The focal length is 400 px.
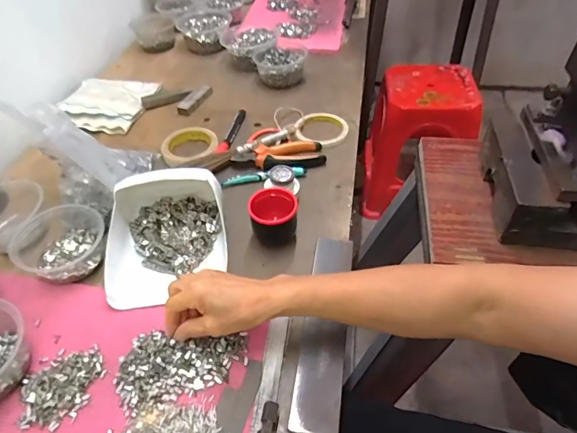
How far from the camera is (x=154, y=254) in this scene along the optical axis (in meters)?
0.531

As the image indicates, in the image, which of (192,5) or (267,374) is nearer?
(267,374)

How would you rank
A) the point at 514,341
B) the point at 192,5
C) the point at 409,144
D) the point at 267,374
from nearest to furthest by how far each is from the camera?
the point at 514,341 → the point at 267,374 → the point at 192,5 → the point at 409,144

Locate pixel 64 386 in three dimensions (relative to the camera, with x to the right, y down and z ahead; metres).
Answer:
(-0.235, 0.177, 0.414)

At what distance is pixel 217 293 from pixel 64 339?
0.207 metres

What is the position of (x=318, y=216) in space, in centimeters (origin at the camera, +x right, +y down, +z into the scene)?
(4.5, 0.0, 60.4)

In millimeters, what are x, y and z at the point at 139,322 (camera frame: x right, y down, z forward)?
(-177, 126, 472)

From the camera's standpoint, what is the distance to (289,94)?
32.74 inches

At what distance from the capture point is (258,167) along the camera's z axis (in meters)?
0.659

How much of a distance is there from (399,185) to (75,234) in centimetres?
108.1

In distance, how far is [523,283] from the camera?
364 millimetres

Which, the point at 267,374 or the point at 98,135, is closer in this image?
the point at 267,374

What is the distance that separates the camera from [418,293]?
394 millimetres

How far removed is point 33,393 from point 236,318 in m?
0.226

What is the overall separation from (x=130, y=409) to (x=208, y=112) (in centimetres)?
56.1

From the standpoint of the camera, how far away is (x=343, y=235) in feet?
1.859

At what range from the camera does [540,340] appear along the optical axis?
0.356m

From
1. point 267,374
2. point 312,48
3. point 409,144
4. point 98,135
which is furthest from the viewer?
point 409,144

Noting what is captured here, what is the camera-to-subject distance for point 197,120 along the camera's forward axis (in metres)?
0.773

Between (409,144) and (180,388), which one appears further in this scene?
(409,144)

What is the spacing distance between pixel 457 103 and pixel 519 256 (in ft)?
2.660

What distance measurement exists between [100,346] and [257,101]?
0.535 metres

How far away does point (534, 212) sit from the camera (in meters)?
0.537
